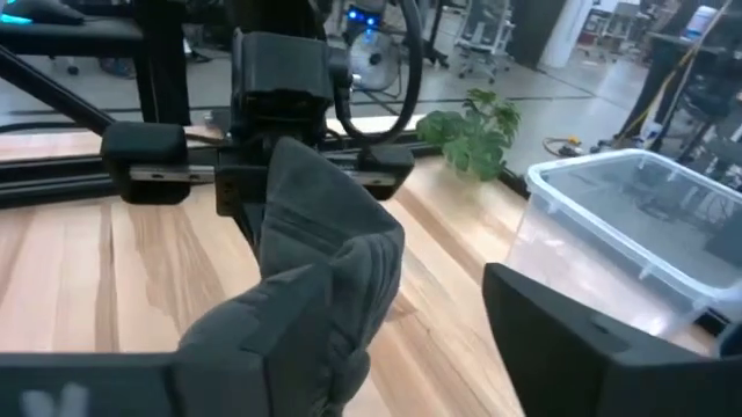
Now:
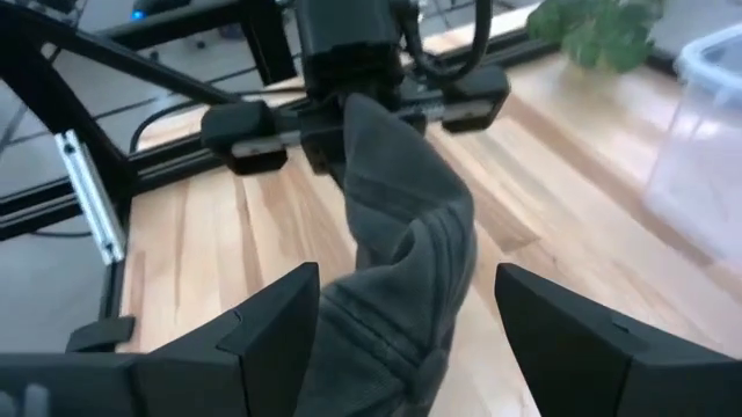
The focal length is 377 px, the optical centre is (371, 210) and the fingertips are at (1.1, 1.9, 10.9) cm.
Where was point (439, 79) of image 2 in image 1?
[362, 140]
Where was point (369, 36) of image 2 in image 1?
[309, 88]
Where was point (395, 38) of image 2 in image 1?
[330, 98]
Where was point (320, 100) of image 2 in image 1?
[242, 140]
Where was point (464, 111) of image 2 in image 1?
[371, 179]
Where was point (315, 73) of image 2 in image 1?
[247, 112]
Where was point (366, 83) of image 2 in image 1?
[293, 133]
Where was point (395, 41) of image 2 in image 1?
[330, 99]
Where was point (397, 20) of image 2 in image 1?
[333, 84]
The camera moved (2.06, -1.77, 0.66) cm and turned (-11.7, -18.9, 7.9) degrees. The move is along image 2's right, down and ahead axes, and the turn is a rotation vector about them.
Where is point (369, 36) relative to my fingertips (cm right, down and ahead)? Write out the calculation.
Same point in image 1: (309, 88)
Lens distortion: small
With the camera's turn undone = (309, 88) rotated by (11.7, 18.9, -7.9) degrees = (411, -1)
Disparity in x = 411 - 369 = 42 px
Pixels from centre = 411 - 371 = 40 px
Depth = (focal length * move right - pixels from centre * move ahead) / disparity = (377 * 2.06 - 40 * 0.66) / 42 = (776.62 - 26.4) / 42 = 750.22 / 42 = 17.9 cm
Right of the camera = (x - centre x) * depth / focal length = (369 - 371) * 17.9 / 377 = -0.1 cm
Down from the camera = (y - centre y) * depth / focal length = (36 - 210) * 17.9 / 377 = -8.3 cm
Offset = (right, down, depth) - fingertips = (-0.1, -8.3, 17.9) - (1.1, 1.9, 10.9) = (-1.2, -10.2, 7.0) cm
Would closing now pinch that exact spot? no
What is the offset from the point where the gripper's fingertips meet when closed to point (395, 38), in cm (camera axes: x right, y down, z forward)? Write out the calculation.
Same point in image 1: (330, 98)
Lens distortion: small
With the camera's turn undone = (330, 98) rotated by (11.7, 18.9, -7.9) degrees = (435, 4)
Disparity in x = 435 - 395 = 40 px
Pixels from centre = 435 - 371 = 64 px
Depth = (focal length * move right - pixels from centre * move ahead) / disparity = (377 * 2.06 - 64 * 0.66) / 40 = (776.62 - 42.24) / 40 = 734.38 / 40 = 18.4 cm
Right of the camera = (x - centre x) * depth / focal length = (395 - 371) * 18.4 / 377 = 1.2 cm
Down from the camera = (y - centre y) * depth / focal length = (38 - 210) * 18.4 / 377 = -8.4 cm
Offset = (right, down, depth) - fingertips = (1.2, -8.4, 18.4) - (1.1, 1.9, 10.9) = (0.1, -10.3, 7.5) cm
Would closing now pinch that exact spot? no
